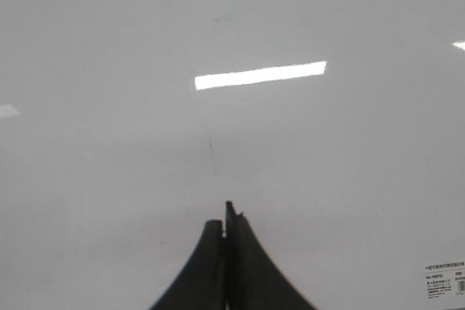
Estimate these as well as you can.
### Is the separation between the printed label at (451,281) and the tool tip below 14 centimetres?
Nope.

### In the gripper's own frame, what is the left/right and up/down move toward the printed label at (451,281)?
17.6 centimetres right, 14.3 centimetres down.

